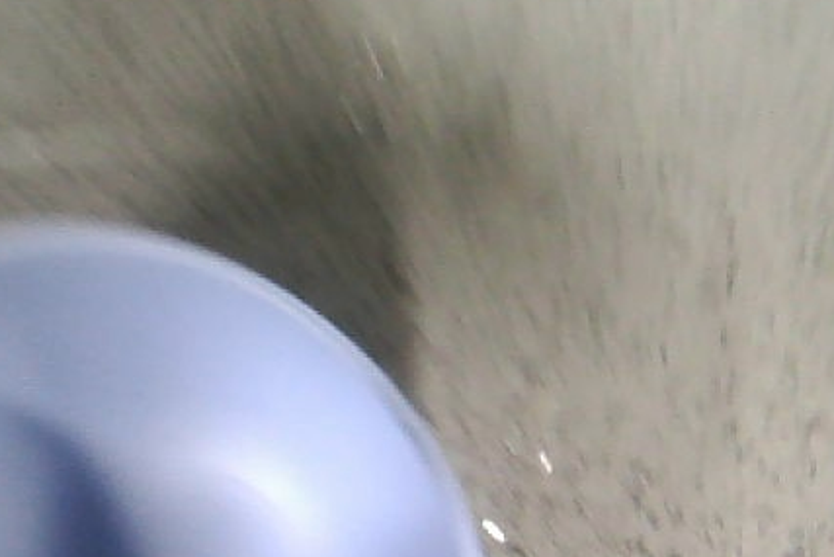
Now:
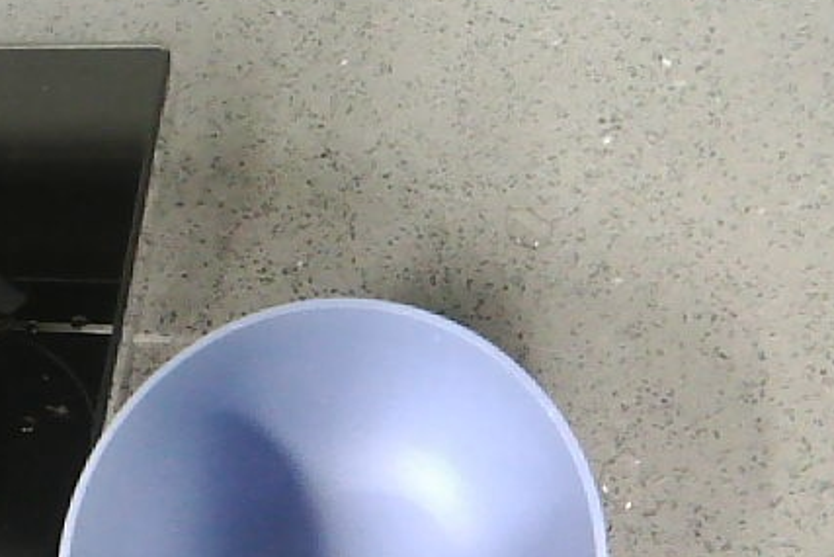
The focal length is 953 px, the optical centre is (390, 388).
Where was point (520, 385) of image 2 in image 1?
[359, 371]
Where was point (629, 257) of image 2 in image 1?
[542, 97]
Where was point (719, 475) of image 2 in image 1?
[669, 420]
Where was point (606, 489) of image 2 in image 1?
[514, 447]
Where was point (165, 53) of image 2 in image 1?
out of view
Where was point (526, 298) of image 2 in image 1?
[395, 169]
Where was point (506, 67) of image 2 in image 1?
out of view
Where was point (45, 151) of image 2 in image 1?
out of view
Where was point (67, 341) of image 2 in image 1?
out of view
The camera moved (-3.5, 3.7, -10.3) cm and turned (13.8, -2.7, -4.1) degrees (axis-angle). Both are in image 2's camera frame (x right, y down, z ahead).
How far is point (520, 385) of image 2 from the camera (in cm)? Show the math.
Match in image 1: (359, 371)
Lens distortion: small
Without the rotation = (359, 371) rotated by (-13.8, 2.7, 4.1) degrees = (397, 603)
Disparity in y = 603 - 385 = 218 px
Pixels from centre = 603 - 388 = 215 px
Depth = (focal length × move down - pixels from centre × move ahead) / disparity = (953 × 3.7 - 215 × (-10.3)) / 218 = (3526.1 - (-2214.5)) / 218 = 5740.6 / 218 = 26.3 cm
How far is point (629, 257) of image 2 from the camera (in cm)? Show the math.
Match in image 1: (542, 97)
Lens distortion: small
Without the rotation = (542, 97) rotated by (-13.8, 2.7, 4.1) degrees = (593, 346)
Disparity in y = 346 - 257 = 89 px
Pixels from centre = 346 - 388 = -42 px
Depth = (focal length × move down - pixels from centre × move ahead) / disparity = (953 × 3.7 - (-42) × (-10.3)) / 89 = (3526.1 - 432.6) / 89 = 3093.5 / 89 = 34.8 cm
